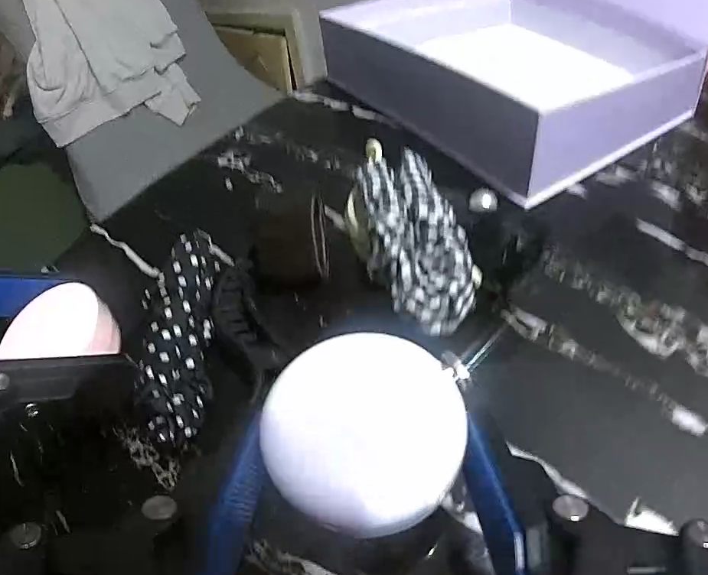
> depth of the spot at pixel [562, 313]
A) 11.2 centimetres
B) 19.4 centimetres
B)
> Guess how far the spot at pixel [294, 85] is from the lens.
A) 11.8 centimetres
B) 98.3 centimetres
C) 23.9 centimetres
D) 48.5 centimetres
B)
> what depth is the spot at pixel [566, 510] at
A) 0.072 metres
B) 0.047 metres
A)
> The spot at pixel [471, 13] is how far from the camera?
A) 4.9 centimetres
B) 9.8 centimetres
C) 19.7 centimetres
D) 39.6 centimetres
D)
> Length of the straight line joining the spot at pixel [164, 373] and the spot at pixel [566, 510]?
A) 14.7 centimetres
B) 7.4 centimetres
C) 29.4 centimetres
A)
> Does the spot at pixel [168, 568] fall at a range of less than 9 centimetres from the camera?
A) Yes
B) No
A)
